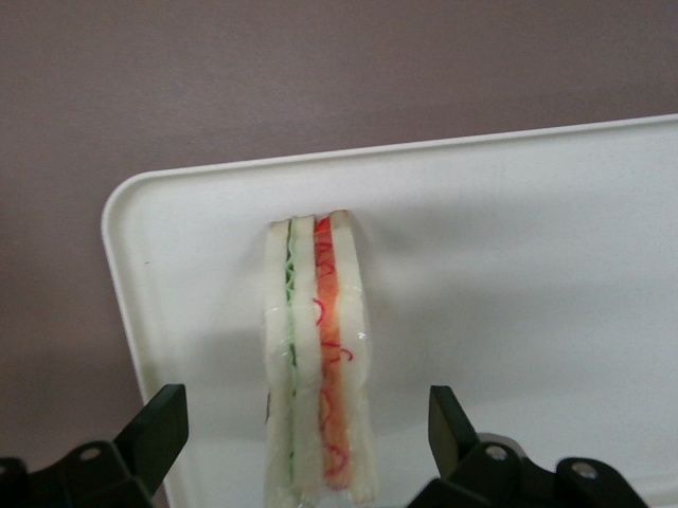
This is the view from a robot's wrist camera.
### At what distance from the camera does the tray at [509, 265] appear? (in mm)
255 millimeters.

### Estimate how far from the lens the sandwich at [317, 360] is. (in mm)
190 millimeters.

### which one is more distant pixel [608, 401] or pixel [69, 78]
Pixel [608, 401].

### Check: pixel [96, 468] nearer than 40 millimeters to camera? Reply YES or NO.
NO.

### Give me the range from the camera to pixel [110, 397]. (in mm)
268 millimeters.

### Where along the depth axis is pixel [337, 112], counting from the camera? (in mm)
233 millimeters.

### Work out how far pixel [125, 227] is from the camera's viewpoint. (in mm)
239 millimeters.

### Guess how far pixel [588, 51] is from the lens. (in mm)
230 millimeters.

